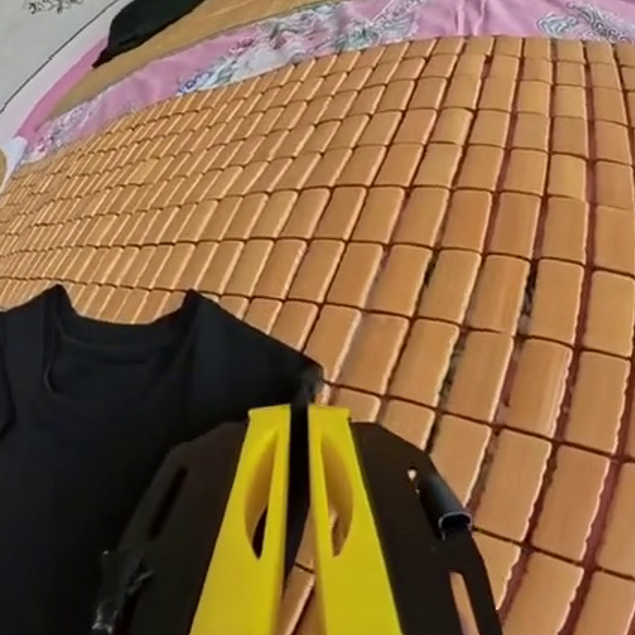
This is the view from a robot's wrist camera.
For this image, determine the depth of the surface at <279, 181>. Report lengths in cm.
roughly 31 cm
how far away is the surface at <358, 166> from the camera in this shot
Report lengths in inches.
roughly 11 in
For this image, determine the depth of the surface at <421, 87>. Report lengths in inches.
roughly 12 in
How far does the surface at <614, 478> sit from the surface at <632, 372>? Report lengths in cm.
roughly 5 cm
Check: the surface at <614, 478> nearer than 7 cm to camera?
no
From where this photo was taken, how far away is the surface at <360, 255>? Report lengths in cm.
roughly 23 cm
